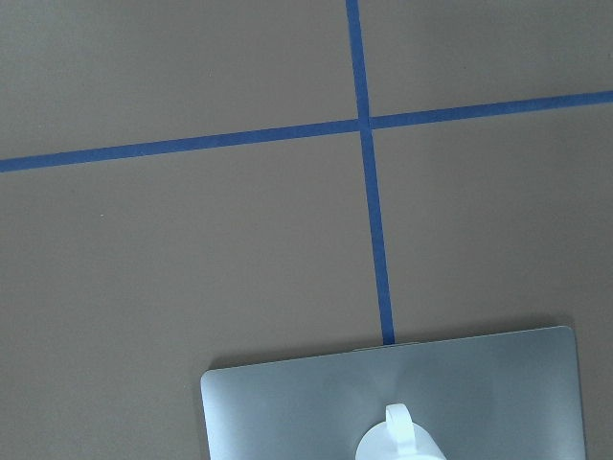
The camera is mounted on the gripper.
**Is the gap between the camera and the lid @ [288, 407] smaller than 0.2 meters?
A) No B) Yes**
A)

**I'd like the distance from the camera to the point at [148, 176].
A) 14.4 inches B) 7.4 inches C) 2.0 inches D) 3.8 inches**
A)

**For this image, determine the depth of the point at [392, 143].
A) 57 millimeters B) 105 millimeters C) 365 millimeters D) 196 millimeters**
C)

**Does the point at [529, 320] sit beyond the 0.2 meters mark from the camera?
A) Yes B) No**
A)

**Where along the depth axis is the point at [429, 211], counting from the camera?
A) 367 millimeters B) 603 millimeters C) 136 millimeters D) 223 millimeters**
A)

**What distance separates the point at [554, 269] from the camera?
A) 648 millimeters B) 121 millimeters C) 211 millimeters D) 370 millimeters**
D)

